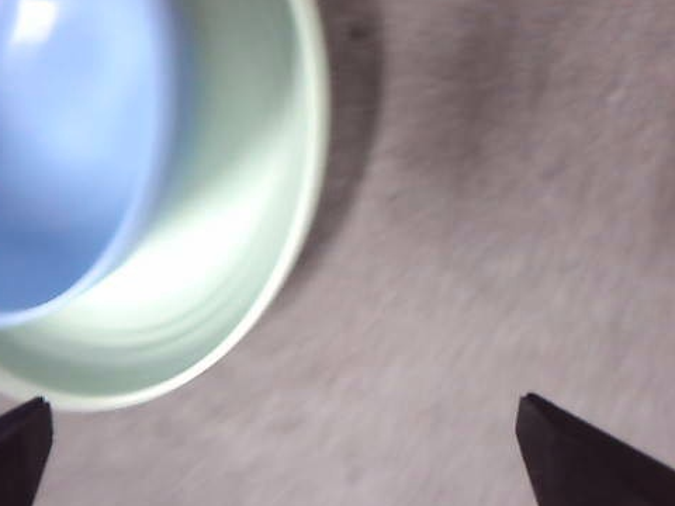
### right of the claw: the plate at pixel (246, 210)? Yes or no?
no

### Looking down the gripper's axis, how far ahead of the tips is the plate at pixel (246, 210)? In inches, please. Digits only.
4.2

